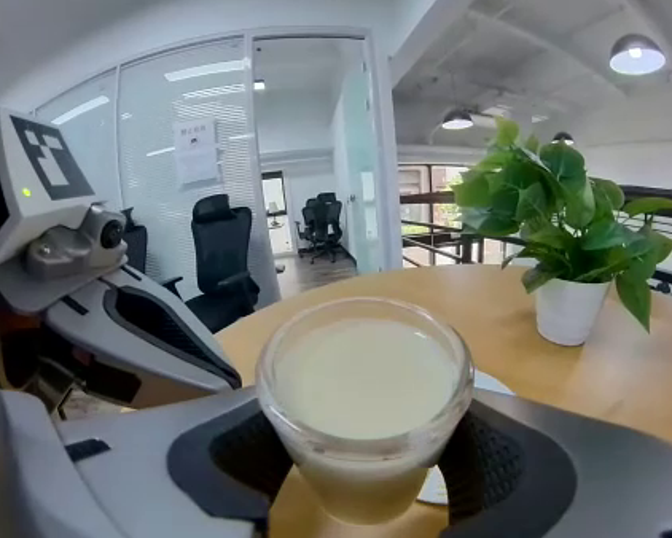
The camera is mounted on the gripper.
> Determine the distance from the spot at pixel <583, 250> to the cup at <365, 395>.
Best guess: 298 millimetres.
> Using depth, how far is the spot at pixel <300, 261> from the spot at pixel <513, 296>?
I'd say 4068 millimetres.
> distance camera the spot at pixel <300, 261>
Looks like 4330 millimetres.
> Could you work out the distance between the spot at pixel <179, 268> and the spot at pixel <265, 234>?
It's about 754 millimetres.
